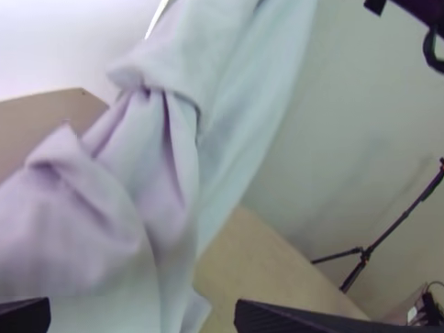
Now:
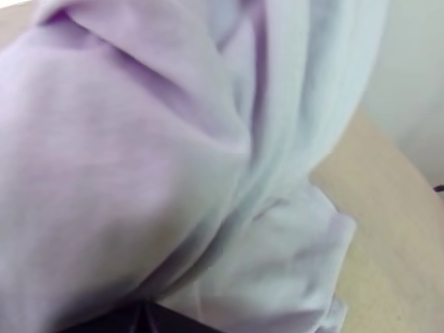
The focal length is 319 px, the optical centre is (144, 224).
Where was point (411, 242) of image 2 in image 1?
hidden
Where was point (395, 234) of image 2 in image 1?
hidden
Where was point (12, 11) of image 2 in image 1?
out of view
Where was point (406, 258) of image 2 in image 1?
out of view
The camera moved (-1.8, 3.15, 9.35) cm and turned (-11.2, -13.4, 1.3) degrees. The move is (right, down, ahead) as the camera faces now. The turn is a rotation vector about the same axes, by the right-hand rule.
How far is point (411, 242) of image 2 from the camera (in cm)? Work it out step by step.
Same point in image 1: hidden, so can't triangulate
Estimated depth: about 22.2 cm
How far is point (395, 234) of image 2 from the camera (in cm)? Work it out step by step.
Same point in image 1: hidden, so can't triangulate
Estimated depth: about 22.0 cm
